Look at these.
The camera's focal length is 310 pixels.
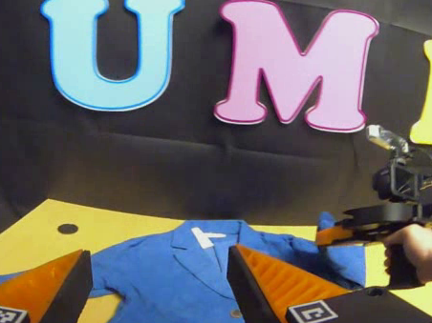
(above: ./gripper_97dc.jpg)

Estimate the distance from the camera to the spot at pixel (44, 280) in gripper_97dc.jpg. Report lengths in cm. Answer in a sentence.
Seen from the camera, the spot at pixel (44, 280) in gripper_97dc.jpg lies at a depth of 9.8 cm.
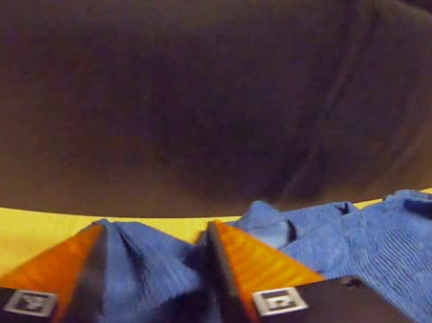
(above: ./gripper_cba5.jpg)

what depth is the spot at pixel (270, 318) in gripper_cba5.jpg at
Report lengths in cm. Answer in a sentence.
The estimated depth of the spot at pixel (270, 318) in gripper_cba5.jpg from the camera is 7.6 cm.
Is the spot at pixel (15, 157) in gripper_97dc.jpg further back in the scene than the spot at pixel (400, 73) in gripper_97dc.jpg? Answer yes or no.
yes
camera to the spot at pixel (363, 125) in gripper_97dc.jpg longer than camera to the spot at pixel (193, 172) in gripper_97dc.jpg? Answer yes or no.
no
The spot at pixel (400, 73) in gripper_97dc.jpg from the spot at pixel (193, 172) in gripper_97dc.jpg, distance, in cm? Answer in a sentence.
The actual distance between the spot at pixel (400, 73) in gripper_97dc.jpg and the spot at pixel (193, 172) in gripper_97dc.jpg is close to 51.6 cm.
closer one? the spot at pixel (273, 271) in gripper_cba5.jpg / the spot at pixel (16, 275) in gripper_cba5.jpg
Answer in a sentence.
The spot at pixel (273, 271) in gripper_cba5.jpg and the spot at pixel (16, 275) in gripper_cba5.jpg differ in depth, and the closer of them is the spot at pixel (16, 275) in gripper_cba5.jpg.
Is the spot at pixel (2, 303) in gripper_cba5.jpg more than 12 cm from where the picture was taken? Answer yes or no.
no
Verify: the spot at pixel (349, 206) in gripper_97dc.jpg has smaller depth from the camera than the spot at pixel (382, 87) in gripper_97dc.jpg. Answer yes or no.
no
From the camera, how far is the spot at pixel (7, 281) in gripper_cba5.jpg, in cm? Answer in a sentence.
The camera depth at the spot at pixel (7, 281) in gripper_cba5.jpg is 8.4 cm.
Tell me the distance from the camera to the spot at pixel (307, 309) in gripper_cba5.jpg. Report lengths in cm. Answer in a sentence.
The spot at pixel (307, 309) in gripper_cba5.jpg lies at roughly 7.9 cm from the camera.
